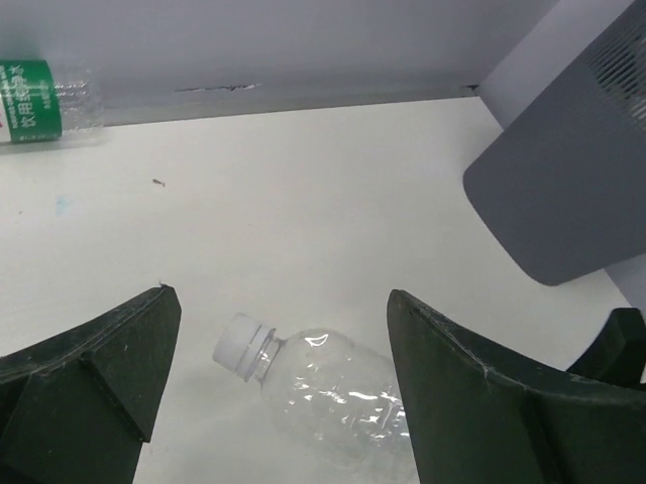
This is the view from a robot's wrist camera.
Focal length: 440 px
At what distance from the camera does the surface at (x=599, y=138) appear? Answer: 45.8 centimeters
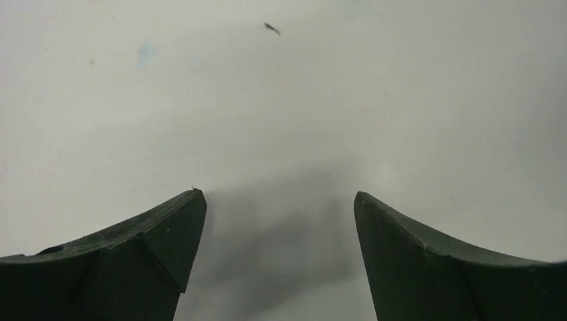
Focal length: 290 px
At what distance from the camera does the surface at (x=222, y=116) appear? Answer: 18.1 centimeters
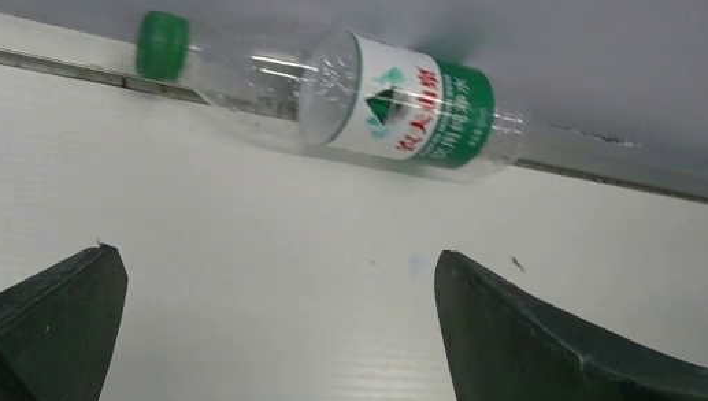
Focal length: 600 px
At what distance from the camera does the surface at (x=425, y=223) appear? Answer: 37.3 centimeters
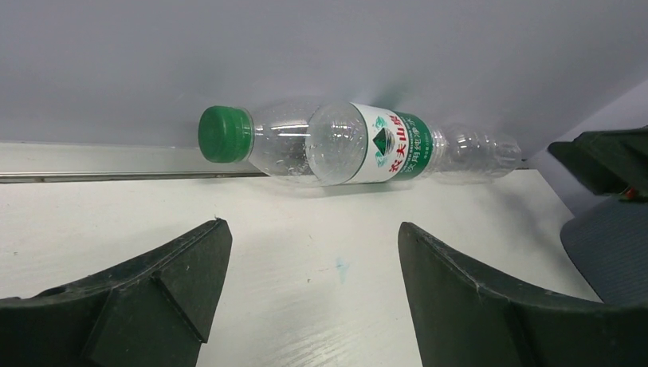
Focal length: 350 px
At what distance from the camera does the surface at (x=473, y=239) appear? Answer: 37.0 centimeters
